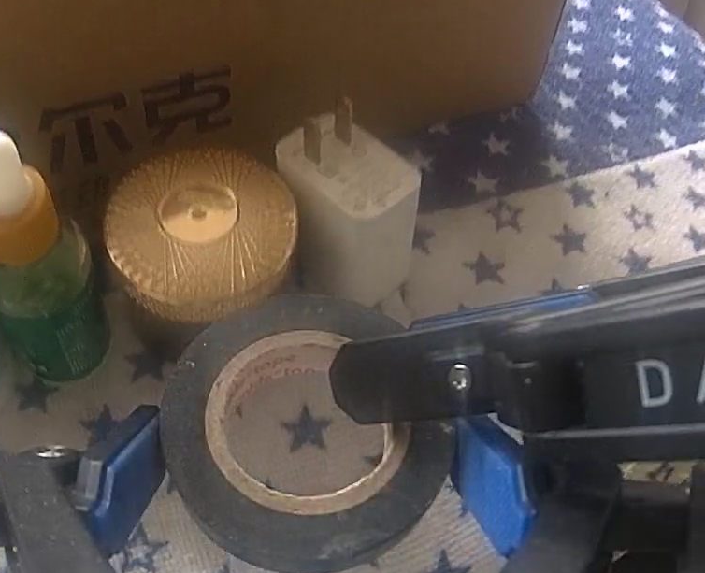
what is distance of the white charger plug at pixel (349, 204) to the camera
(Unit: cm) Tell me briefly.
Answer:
20.3 cm from the camera.
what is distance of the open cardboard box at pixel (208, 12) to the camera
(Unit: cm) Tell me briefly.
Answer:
21.4 cm from the camera.
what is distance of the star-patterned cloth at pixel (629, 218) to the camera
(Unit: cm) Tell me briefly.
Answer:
28.6 cm from the camera.
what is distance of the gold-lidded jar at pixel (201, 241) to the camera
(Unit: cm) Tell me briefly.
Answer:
19.1 cm from the camera.
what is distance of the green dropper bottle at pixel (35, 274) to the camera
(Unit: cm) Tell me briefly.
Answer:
16.2 cm from the camera.
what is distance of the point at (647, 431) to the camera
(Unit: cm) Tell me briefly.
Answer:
7.3 cm from the camera.
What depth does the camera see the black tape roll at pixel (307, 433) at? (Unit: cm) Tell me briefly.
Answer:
Its depth is about 18.9 cm.
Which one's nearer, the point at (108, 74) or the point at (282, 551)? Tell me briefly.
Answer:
That's the point at (282, 551).
